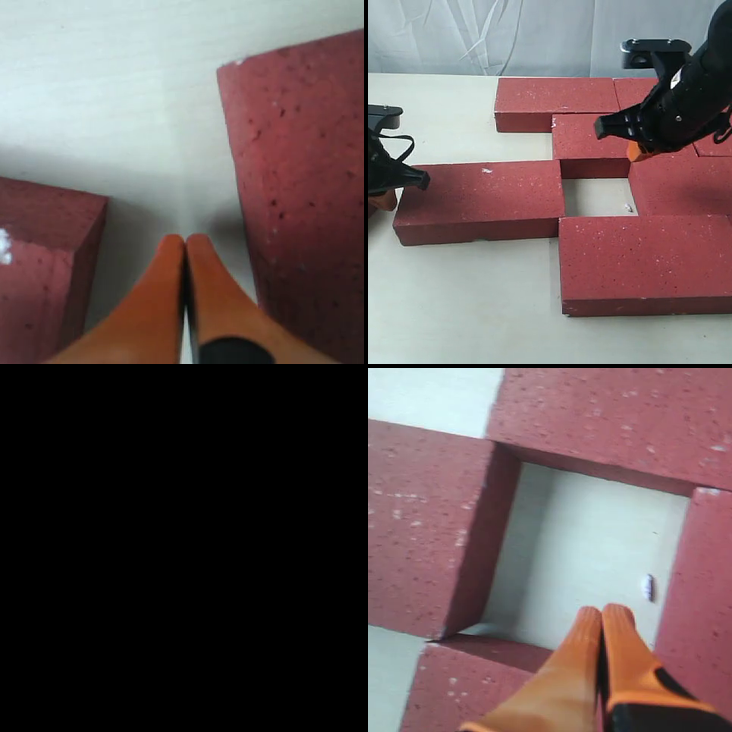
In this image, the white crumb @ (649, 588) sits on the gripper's right.
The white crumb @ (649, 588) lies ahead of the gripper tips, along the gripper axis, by 11.4 centimetres.
